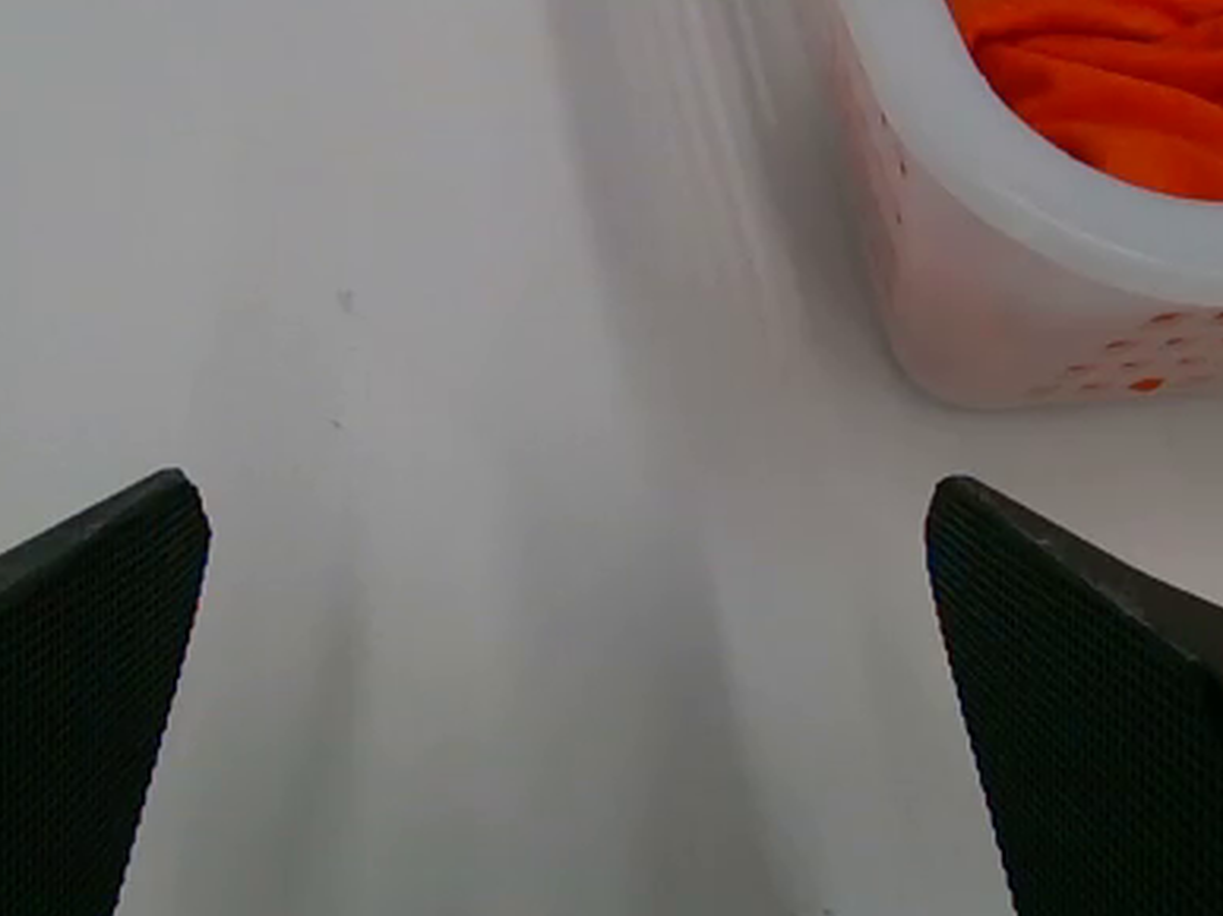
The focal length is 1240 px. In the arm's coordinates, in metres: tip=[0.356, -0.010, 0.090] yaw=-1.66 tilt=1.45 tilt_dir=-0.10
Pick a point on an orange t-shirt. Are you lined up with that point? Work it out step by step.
Orange t-shirt: pixel (1211, 39)
Where the gripper would land, going straight down: (548, 704)
Gap right in the image ≈ 0.110 m
Gap up in the image ≈ 0.093 m
Image right, in the arm's axes = (cos(yaw), sin(yaw)) = (cos(-1.66), sin(-1.66)) = (-0.089, -0.996)
Image up, in the arm's axes = (-sin(yaw), cos(yaw)) = (0.996, -0.089)
Move = gap right × image right + gap up × image up = 0.110 × (-0.089, -0.996) + 0.093 × (0.996, -0.089) = (0.083, -0.118) m
Target = tip + move = (0.356, -0.010) + (0.083, -0.118) = (0.439, -0.128) m
Distance to move = √(0.083² + (-0.118)²) = 0.144 m
Lined up (within 0.02 m)? 0.144 ≥ 0.02, so no
